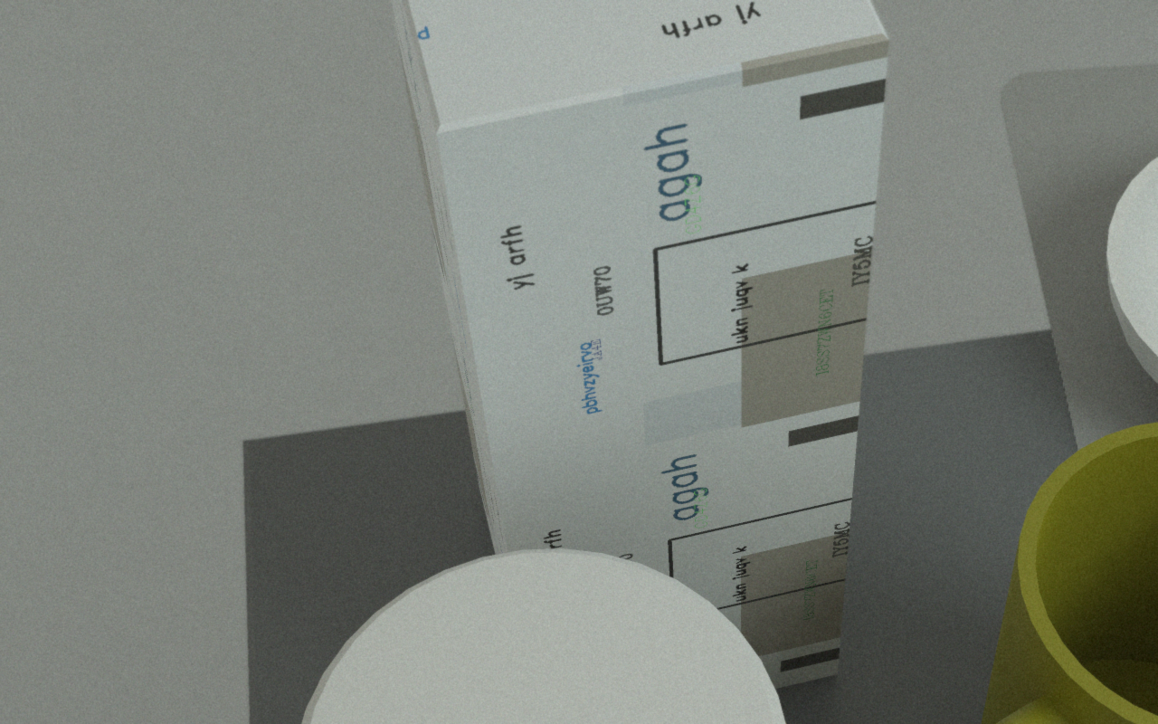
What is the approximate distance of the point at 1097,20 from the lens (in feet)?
6.18

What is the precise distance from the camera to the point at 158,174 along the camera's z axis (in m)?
1.84

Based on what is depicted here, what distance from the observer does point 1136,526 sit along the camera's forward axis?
0.38 m

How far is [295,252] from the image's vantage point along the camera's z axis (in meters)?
1.77

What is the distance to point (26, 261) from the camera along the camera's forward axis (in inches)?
70.13

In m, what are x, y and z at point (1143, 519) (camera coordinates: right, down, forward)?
(0.107, 0.030, 0.376)

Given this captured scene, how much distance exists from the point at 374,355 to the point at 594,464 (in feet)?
4.45

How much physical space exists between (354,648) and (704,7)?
0.12 metres

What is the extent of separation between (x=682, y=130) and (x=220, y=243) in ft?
5.04

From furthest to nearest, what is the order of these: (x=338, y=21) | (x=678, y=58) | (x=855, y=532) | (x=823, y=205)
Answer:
(x=338, y=21) > (x=855, y=532) > (x=823, y=205) > (x=678, y=58)

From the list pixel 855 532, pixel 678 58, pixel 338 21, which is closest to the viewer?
pixel 678 58

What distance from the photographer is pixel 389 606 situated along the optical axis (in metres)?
0.32

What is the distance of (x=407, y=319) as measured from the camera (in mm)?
1712

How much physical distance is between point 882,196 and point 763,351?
1462 mm

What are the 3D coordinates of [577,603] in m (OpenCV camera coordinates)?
(0.000, 0.039, 0.318)

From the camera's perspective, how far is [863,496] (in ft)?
1.49

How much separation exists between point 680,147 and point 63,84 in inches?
68.09

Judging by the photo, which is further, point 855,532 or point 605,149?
point 855,532

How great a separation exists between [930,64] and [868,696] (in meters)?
1.51

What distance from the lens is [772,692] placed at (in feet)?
1.01

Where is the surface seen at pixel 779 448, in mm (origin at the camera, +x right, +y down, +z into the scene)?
(36, 15, 353)

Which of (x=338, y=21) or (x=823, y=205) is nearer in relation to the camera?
(x=823, y=205)

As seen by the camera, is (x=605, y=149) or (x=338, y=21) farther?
(x=338, y=21)
